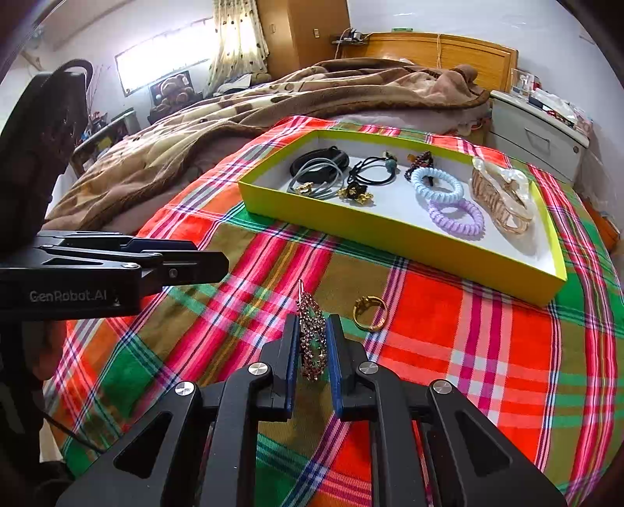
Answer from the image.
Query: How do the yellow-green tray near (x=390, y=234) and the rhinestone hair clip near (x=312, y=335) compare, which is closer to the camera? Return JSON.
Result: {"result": "rhinestone hair clip"}
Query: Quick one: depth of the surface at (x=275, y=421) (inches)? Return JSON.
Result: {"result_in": 2.5}
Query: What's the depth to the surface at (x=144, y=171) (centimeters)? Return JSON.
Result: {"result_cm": 53.4}
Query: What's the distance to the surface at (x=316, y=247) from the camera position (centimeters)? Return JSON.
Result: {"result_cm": 17.6}
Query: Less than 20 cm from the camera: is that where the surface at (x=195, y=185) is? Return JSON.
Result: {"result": false}
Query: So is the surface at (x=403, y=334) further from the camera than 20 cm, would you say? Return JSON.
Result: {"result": false}
